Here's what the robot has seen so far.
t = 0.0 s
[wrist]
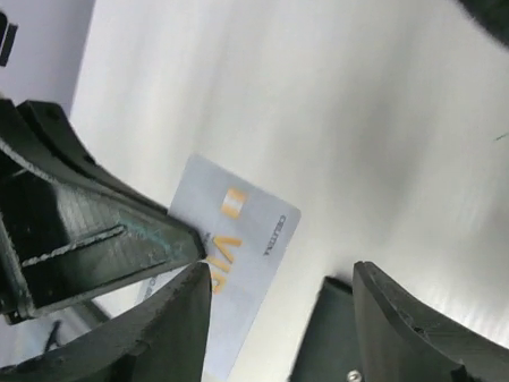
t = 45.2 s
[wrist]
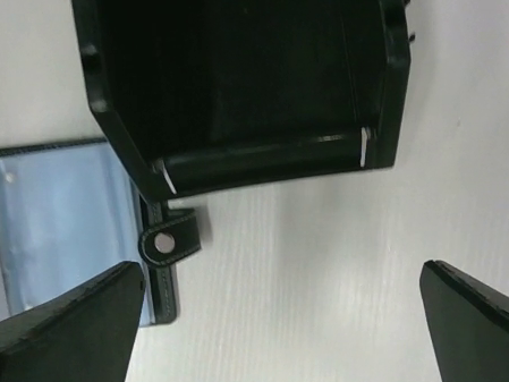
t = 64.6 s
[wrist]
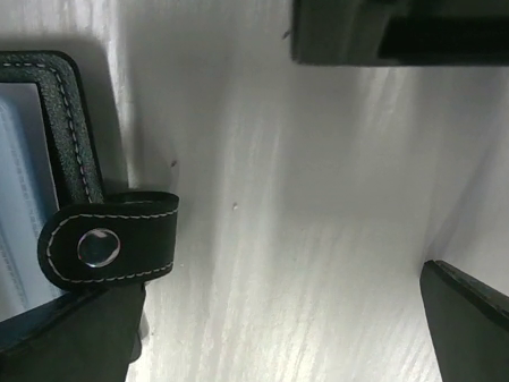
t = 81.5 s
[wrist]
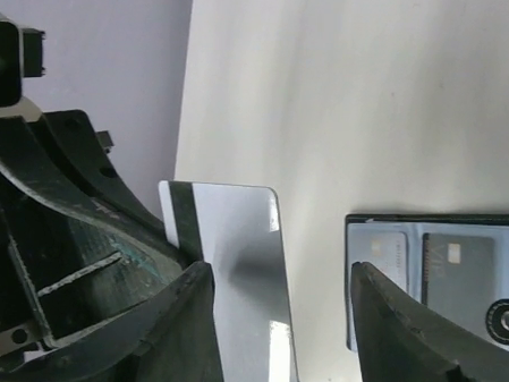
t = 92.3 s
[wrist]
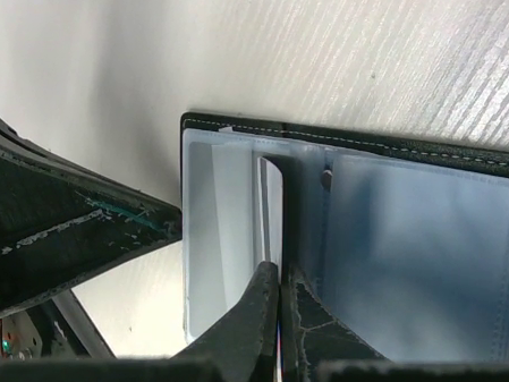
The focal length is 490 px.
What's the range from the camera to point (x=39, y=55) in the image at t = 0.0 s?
Seen from the camera, point (x=39, y=55) in the image at t = 0.0 s lies at a depth of 71.4cm.

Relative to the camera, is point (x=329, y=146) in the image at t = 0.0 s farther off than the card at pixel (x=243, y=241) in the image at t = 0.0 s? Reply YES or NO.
YES.

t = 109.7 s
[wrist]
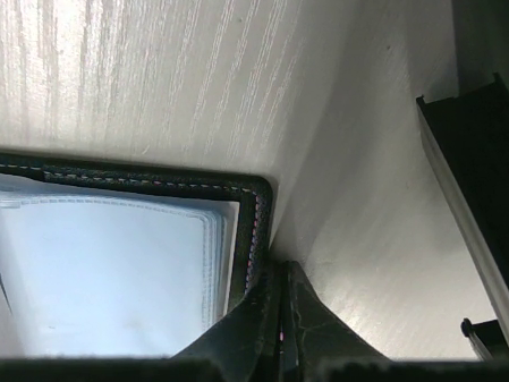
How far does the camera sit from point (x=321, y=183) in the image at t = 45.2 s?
Seen from the camera, point (x=321, y=183) in the image at t = 45.2 s lies at a depth of 25.8cm.

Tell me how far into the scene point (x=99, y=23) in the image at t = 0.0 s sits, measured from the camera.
Seen from the camera, point (x=99, y=23) in the image at t = 0.0 s lies at a depth of 69.1cm.

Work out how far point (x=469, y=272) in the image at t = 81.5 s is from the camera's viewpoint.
Relative to the camera, point (x=469, y=272) in the image at t = 81.5 s sits at a depth of 26.0cm.

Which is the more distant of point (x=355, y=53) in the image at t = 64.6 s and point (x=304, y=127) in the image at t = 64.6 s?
Between point (x=355, y=53) in the image at t = 64.6 s and point (x=304, y=127) in the image at t = 64.6 s, the object deeper in the scene is point (x=304, y=127) in the image at t = 64.6 s.

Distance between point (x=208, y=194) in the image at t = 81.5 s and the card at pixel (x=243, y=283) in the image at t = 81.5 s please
The card at pixel (x=243, y=283) in the image at t = 81.5 s lies at a distance from point (x=208, y=194) in the image at t = 81.5 s of about 2.9cm.

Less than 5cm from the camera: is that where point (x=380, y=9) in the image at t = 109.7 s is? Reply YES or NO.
NO.

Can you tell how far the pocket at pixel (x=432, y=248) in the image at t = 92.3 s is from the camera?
The pocket at pixel (x=432, y=248) in the image at t = 92.3 s appears at a camera distance of 13.7cm.

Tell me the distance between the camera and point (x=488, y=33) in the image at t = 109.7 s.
The depth at point (x=488, y=33) in the image at t = 109.7 s is 9.5cm.

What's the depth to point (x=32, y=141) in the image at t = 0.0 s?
Point (x=32, y=141) in the image at t = 0.0 s is at a depth of 22.7cm.

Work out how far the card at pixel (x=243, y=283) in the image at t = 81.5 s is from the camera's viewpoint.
In camera coordinates, the card at pixel (x=243, y=283) in the image at t = 81.5 s has a depth of 14.9cm.

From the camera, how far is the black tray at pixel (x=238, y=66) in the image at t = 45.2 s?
Seen from the camera, the black tray at pixel (x=238, y=66) in the image at t = 45.2 s lies at a depth of 25.8cm.

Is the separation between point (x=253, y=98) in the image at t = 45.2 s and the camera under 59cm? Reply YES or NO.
YES.

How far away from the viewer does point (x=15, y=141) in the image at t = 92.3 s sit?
From where the picture was taken, point (x=15, y=141) in the image at t = 92.3 s is about 20.0cm away.

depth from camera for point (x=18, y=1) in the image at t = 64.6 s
Measured from the camera, point (x=18, y=1) in the image at t = 64.6 s is 11.7cm away.

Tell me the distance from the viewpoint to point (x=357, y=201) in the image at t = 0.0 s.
The camera sees point (x=357, y=201) in the image at t = 0.0 s at a depth of 36.0cm.

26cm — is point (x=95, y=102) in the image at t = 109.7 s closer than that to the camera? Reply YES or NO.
YES.

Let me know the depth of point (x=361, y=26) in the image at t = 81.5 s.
The depth of point (x=361, y=26) in the image at t = 81.5 s is 36.1cm.

